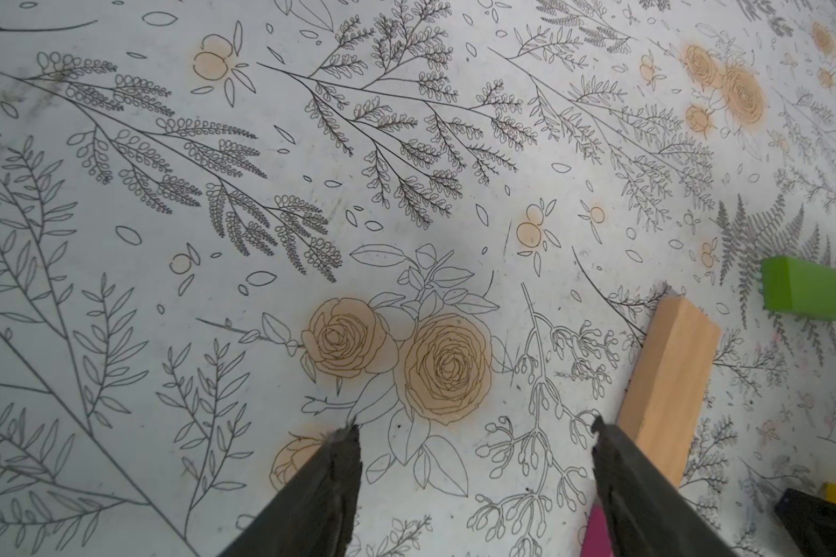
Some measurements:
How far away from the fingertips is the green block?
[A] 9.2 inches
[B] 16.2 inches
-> [A] 9.2 inches
